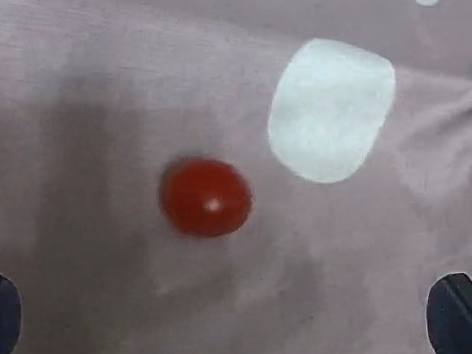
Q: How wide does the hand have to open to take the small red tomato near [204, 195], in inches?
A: around 1.3 inches
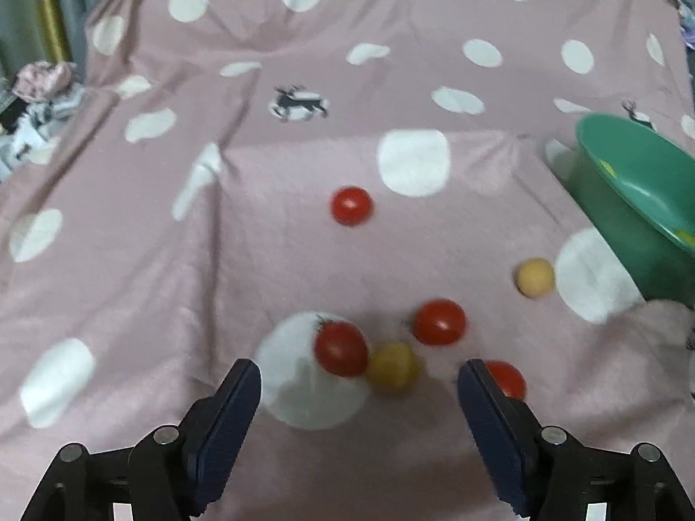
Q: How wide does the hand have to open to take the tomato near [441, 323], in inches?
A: around 1.2 inches
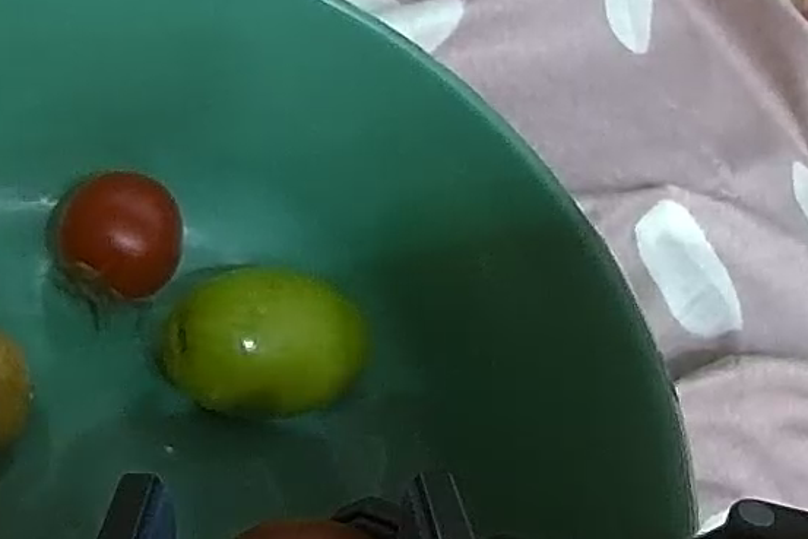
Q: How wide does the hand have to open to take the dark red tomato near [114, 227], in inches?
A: around 1.2 inches
